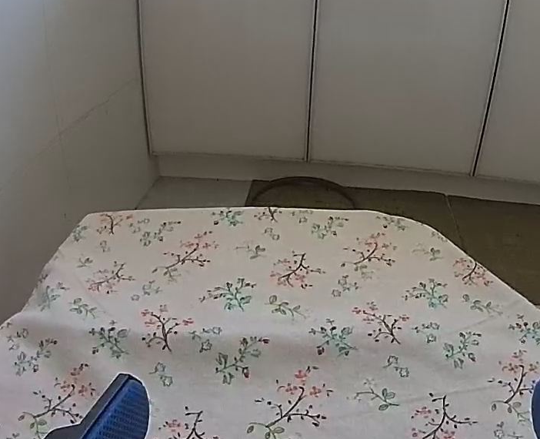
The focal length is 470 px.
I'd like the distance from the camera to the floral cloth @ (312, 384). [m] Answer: roughly 0.374 m
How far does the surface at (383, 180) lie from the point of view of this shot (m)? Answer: roughly 1.135 m
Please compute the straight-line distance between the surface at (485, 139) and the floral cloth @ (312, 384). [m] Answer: roughly 0.850 m
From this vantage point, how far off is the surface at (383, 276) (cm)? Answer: roughly 48.3 cm
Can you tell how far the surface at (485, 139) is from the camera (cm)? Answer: roughly 100.9 cm
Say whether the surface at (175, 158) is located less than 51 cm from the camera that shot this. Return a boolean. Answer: false
